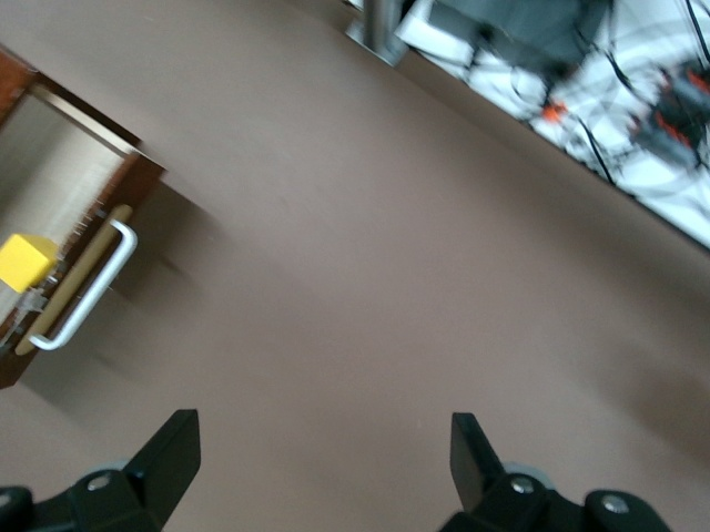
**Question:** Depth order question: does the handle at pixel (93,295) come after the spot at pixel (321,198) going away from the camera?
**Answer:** no

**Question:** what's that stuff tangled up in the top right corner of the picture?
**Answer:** black cables

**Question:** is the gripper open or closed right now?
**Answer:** it's open

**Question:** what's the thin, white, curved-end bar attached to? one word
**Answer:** drawer

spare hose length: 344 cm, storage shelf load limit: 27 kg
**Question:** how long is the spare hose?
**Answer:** the spare hose is 344 cm long.

